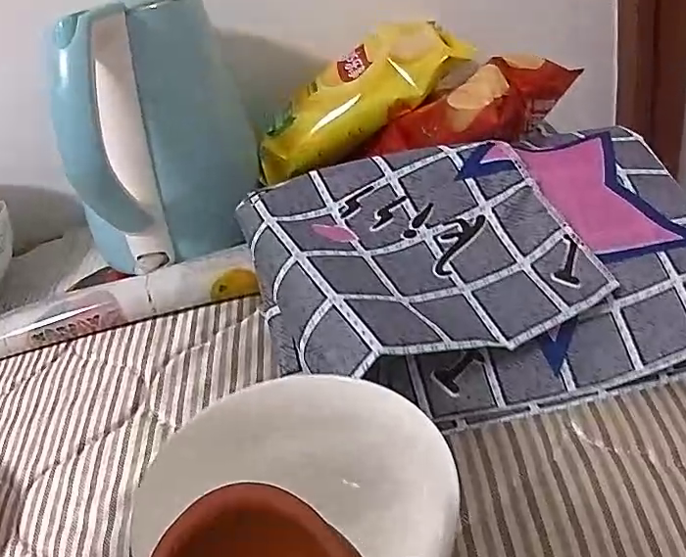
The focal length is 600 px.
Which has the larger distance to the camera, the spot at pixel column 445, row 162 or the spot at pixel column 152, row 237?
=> the spot at pixel column 152, row 237
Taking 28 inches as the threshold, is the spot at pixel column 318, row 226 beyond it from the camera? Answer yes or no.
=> no
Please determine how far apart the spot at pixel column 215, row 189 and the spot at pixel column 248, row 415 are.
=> approx. 8.8 inches
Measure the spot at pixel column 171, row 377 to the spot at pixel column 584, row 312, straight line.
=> approx. 9.6 inches
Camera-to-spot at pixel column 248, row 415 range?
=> approx. 9.8 inches
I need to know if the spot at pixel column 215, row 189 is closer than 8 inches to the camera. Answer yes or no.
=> no
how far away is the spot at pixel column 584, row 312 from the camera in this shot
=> approx. 12.3 inches
